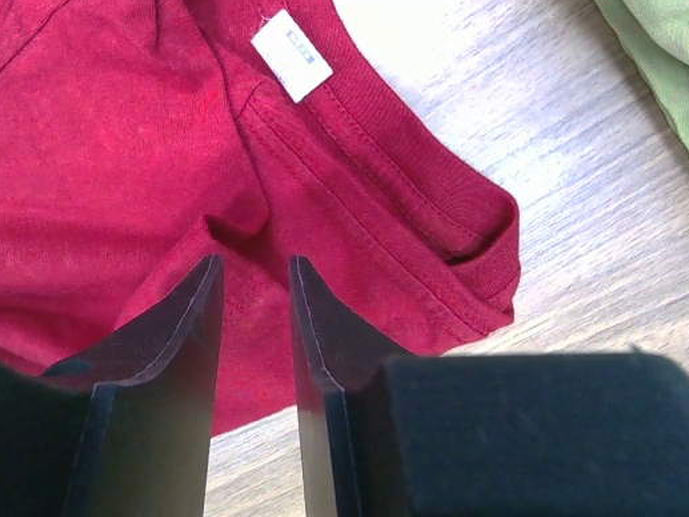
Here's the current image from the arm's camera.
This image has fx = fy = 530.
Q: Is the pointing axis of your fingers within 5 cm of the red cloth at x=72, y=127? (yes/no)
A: no
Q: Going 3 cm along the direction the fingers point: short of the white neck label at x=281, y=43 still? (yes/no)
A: yes
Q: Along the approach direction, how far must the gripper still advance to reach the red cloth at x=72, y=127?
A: 57 mm
